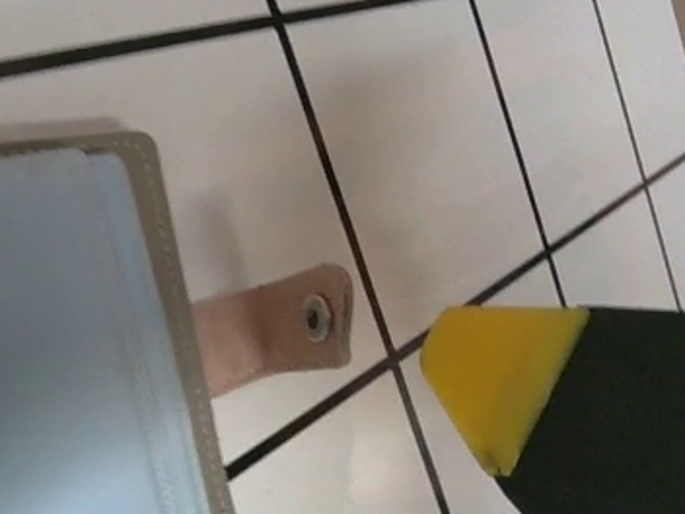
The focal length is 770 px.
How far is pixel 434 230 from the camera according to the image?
24.7cm

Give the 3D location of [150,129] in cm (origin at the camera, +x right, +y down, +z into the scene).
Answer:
(-4.4, -2.9, 17.5)

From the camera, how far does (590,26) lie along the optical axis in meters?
0.350

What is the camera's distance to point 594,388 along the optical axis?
13.5cm

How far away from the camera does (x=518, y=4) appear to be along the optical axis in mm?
307

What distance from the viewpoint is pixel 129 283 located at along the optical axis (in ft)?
0.515

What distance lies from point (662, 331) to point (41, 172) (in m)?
0.115

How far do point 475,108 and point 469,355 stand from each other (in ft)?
0.460

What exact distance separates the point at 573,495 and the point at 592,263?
0.202 meters

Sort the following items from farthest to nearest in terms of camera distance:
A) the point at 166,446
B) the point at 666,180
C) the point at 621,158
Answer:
the point at 666,180
the point at 621,158
the point at 166,446

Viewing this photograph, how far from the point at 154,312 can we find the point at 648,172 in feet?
0.923

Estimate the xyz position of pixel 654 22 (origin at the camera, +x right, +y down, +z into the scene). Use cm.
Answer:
(15.3, -11.5, 40.3)

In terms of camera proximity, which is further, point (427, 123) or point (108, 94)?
point (427, 123)

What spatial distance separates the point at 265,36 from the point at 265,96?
1.7cm

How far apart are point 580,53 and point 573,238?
0.083 meters

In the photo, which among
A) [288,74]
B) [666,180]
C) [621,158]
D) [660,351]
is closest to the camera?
[660,351]

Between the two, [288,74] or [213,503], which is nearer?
[213,503]

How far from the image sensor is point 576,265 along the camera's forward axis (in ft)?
1.021

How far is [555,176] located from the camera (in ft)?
1.012

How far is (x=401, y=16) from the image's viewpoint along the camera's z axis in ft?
0.826

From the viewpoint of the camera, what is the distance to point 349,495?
203 millimetres

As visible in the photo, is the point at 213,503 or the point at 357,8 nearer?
the point at 213,503

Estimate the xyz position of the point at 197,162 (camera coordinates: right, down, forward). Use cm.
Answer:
(-3.5, -2.2, 18.3)
